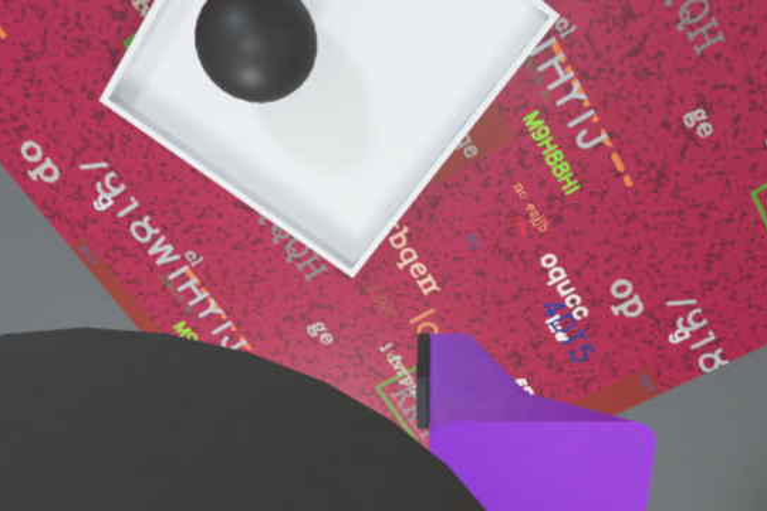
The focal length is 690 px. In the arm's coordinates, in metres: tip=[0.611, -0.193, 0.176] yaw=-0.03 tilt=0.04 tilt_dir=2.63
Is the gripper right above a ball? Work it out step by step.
Ball: at (256, 47)
Going straight down, the gripper lands at: (395, 107)
Gap right in the picture ≈ -0.055 m
Gap up in the picture ≈ 0.035 m
Picture right, in the arm's axes = (cos(yaw), sin(yaw)) = (cos(-0.03), sin(-0.03)) = (1.000, -0.030)
Picture up, in the arm's axes = (-sin(yaw), cos(yaw)) = (0.030, 1.000)
Move = gap right × picture right + gap up × picture up = -0.055 × (1.000, -0.030) + 0.035 × (0.030, 1.000) = (-0.054, 0.037) m
New position = tip + move = (0.611, -0.193) + (-0.054, 0.037) = (0.557, -0.156) m
Length of the move = √((-0.054)² + 0.037²) = 0.065 m
Lined up (within 0.02 m)? 0.065 ≥ 0.02, so no
